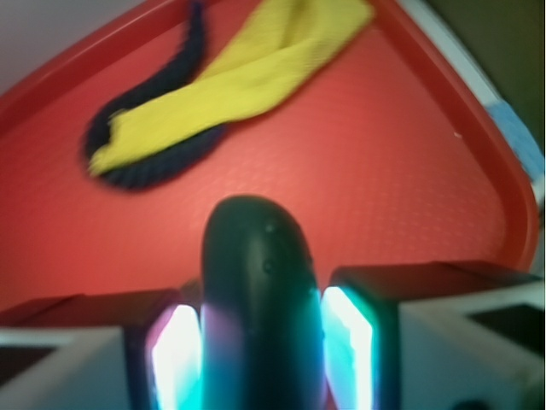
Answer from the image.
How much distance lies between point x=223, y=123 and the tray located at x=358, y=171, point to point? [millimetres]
That's roughly 97 mm.

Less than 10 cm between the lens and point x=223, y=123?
no

